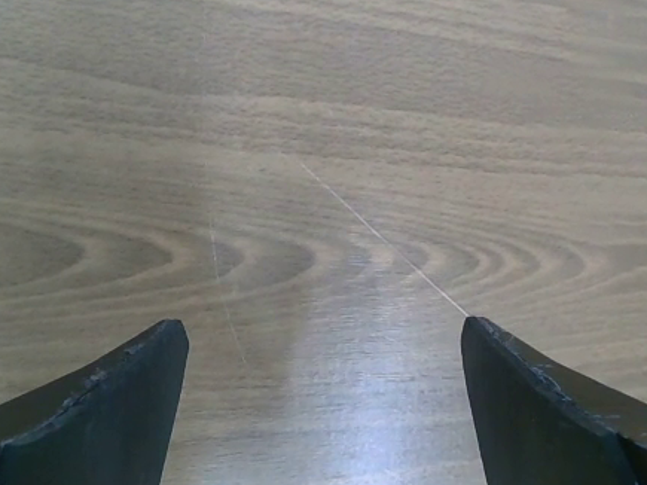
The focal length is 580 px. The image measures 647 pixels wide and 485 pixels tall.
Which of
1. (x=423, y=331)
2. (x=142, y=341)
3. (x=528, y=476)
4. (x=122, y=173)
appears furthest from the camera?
(x=423, y=331)

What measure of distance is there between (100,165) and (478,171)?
140 millimetres

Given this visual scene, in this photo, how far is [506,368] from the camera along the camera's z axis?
11.4 centimetres

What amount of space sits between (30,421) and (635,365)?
24.2cm

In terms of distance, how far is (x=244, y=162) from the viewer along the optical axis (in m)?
0.204

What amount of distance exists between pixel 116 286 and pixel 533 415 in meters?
0.137

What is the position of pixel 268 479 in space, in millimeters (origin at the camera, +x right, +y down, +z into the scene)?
(-19, 82, 197)

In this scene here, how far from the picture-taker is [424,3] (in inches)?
9.02

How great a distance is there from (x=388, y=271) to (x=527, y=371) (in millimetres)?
113

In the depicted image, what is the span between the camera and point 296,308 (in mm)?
205

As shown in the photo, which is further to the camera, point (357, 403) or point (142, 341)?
point (357, 403)

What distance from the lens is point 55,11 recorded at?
0.190 meters

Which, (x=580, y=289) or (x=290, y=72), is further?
(x=580, y=289)

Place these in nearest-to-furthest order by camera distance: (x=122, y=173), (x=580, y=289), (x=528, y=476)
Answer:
(x=528, y=476) < (x=122, y=173) < (x=580, y=289)

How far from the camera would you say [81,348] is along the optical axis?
184 mm

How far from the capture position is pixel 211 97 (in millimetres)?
202

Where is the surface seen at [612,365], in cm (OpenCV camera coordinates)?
(12.2, 5.2, 24.2)

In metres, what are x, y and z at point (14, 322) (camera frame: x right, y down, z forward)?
(-0.096, 0.025, 0.179)

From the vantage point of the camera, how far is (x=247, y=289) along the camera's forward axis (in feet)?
0.658

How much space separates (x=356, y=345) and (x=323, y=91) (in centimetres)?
9.3

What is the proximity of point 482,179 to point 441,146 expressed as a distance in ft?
0.071

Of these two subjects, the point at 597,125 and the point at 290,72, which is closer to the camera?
the point at 290,72

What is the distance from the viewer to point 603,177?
0.248 m
